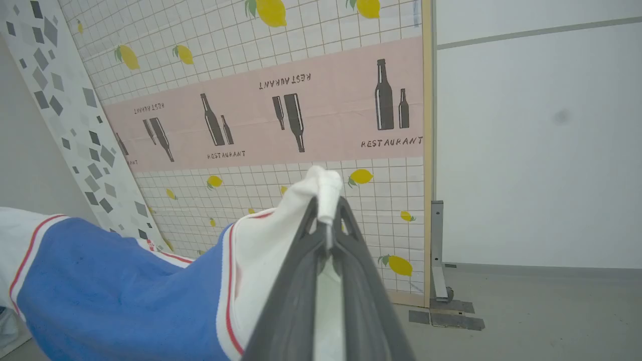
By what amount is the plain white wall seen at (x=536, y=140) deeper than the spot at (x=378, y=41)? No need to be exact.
0.14 metres
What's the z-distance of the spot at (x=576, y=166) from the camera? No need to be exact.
0.76 metres
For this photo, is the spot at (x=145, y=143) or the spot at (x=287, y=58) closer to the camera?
the spot at (x=287, y=58)
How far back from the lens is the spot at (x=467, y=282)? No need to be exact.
0.99 metres
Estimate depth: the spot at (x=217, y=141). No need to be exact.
0.90 metres
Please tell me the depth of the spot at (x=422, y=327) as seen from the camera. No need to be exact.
0.86 metres
